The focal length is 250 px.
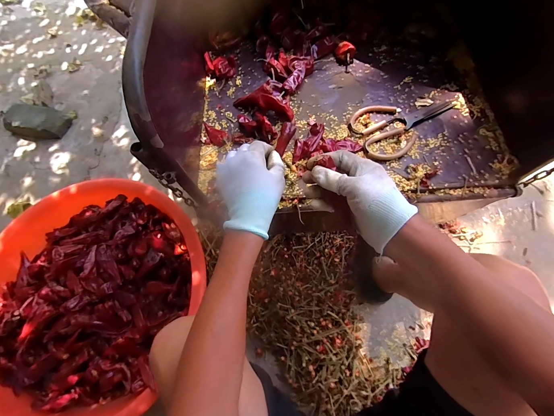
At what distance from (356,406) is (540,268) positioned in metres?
0.669

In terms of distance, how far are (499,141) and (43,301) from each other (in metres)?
1.006

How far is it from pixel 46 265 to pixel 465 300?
87.2cm

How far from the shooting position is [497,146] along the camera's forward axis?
42.4 centimetres

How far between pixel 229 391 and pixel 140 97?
324 millimetres

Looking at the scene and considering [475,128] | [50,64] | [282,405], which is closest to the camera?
[282,405]

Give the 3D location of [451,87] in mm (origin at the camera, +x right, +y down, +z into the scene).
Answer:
(332, -229, 481)

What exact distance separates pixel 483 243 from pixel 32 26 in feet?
7.117

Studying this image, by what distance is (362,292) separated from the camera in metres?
0.759

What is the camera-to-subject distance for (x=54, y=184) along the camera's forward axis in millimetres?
909

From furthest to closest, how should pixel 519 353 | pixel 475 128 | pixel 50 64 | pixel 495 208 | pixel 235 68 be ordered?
1. pixel 50 64
2. pixel 495 208
3. pixel 235 68
4. pixel 475 128
5. pixel 519 353

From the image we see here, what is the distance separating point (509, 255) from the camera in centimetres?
75.2

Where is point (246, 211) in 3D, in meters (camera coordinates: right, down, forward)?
(-0.039, 0.005, 0.322)

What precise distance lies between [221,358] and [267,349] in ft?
1.620

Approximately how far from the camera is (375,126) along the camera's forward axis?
0.458 m

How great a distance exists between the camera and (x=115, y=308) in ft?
1.939

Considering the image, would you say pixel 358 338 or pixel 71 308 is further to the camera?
pixel 358 338

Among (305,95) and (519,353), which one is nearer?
(519,353)

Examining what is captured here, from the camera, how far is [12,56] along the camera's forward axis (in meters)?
1.189

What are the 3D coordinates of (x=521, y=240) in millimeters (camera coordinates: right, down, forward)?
(740, 98, 761)

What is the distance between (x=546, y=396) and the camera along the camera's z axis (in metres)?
0.230

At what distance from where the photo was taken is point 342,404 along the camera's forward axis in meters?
0.602

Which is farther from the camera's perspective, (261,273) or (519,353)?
(261,273)
